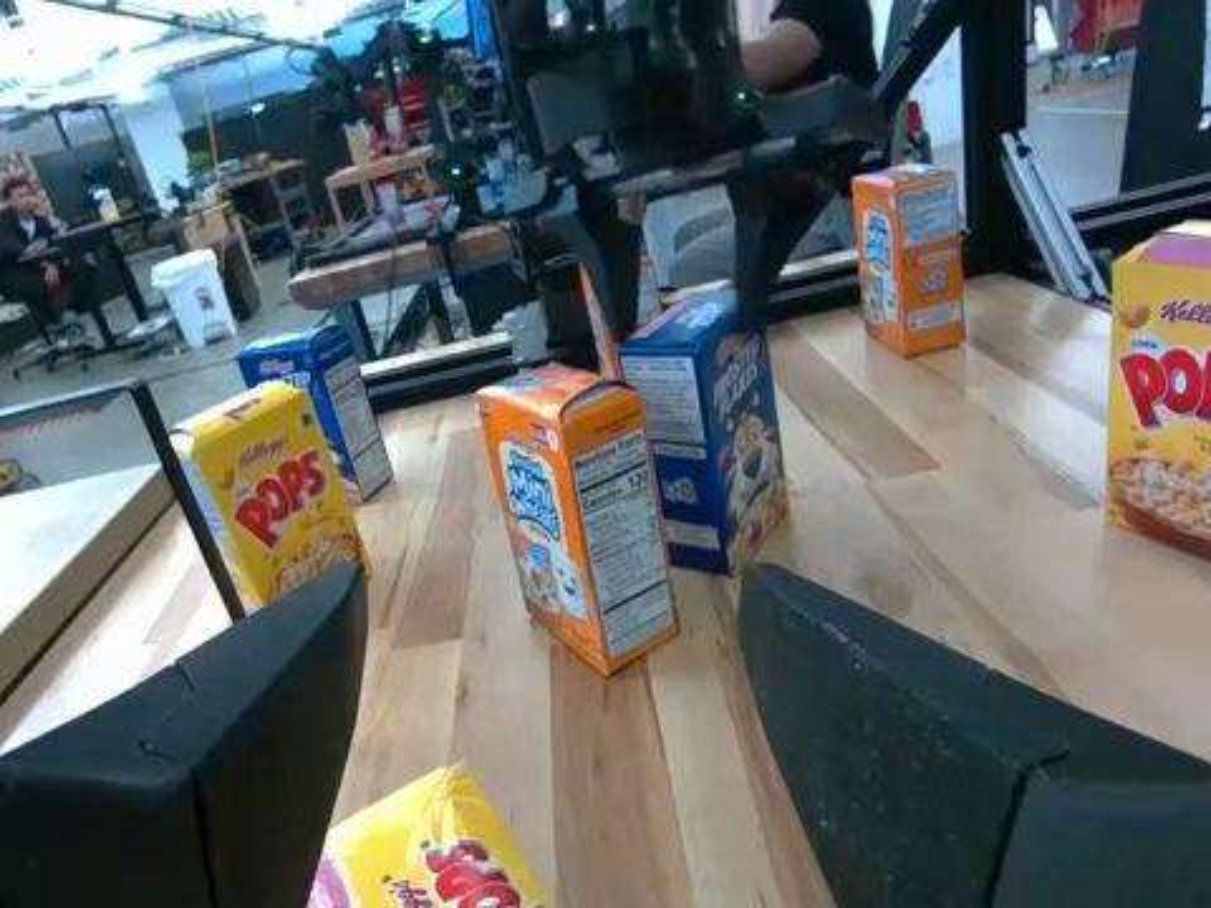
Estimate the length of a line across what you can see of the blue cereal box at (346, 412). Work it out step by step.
Real span: about 11.9 cm
Endpoints: (275, 336), (387, 456)
Span in pixels = sqrt((387 - 275)^2 + (456 - 336)^2) = 164 px
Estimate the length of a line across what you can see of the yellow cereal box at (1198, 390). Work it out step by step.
Real span: about 13.2 cm
Endpoints: (1198, 223), (1198, 553)
Span in pixels = 553 - 223 = 330 px
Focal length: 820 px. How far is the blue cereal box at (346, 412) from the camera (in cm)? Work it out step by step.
Depth = focal length * real span / span in pixels = 820 * 11.9 / 164 = 59.5 cm
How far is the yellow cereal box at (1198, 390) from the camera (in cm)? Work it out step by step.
Depth = focal length * real span / span in pixels = 820 * 13.2 / 330 = 32.8 cm
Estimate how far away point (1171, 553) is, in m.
0.34
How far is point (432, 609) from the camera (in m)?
0.45
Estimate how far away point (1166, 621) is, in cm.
30.7
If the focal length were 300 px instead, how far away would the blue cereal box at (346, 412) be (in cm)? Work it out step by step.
Depth = focal length * real span / span in pixels = 300 * 11.9 / 164 = 21.8 cm
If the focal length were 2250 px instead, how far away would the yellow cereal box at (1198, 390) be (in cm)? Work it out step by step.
Depth = focal length * real span / span in pixels = 2250 * 13.2 / 330 = 90.0 cm
